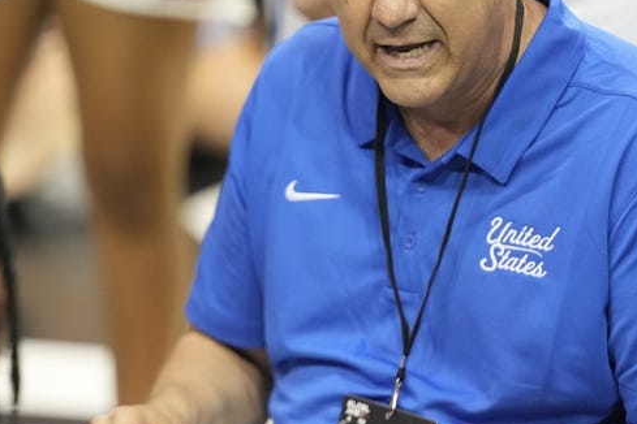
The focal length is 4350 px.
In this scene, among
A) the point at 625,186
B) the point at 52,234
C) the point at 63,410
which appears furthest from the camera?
the point at 52,234

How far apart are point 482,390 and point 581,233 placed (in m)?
0.23

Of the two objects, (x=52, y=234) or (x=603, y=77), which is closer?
(x=603, y=77)

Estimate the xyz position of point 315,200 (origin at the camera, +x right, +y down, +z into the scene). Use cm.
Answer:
(0, -1, 490)

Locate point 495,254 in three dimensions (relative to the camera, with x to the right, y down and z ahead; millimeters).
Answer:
(188, 45, 4623)

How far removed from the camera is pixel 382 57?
15.5 feet

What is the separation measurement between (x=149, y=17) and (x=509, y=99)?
254 cm

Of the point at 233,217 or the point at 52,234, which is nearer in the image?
the point at 233,217

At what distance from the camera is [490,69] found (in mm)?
4757

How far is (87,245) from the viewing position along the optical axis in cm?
1132

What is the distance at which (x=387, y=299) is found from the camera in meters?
4.78

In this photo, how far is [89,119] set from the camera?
7.23 metres

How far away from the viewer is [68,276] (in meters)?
10.7

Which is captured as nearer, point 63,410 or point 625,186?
point 625,186

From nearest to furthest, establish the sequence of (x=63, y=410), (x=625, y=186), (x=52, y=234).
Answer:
1. (x=625, y=186)
2. (x=63, y=410)
3. (x=52, y=234)

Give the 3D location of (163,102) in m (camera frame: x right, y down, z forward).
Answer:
(-0.26, -0.18, 7.27)

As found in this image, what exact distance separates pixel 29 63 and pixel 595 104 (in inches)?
117

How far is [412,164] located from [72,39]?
2470 mm

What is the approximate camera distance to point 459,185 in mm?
4720

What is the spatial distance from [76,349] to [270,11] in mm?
2432

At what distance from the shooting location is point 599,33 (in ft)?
15.9

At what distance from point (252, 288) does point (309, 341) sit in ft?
1.01

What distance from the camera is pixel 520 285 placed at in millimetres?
4573
